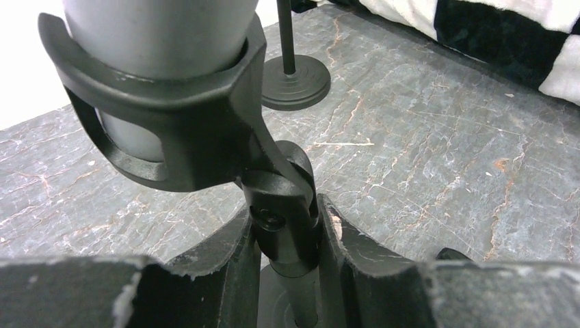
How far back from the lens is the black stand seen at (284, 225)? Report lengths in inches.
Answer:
Looks like 4.0 inches.
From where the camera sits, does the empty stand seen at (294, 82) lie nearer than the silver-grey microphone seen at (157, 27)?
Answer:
nope
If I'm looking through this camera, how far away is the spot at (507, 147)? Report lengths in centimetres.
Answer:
About 32.6 centimetres.
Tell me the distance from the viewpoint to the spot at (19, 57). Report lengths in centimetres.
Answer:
Somewhere near 40.1 centimetres.
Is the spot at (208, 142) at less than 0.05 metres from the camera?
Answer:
nope
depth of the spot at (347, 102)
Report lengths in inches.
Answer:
15.4 inches, roughly.
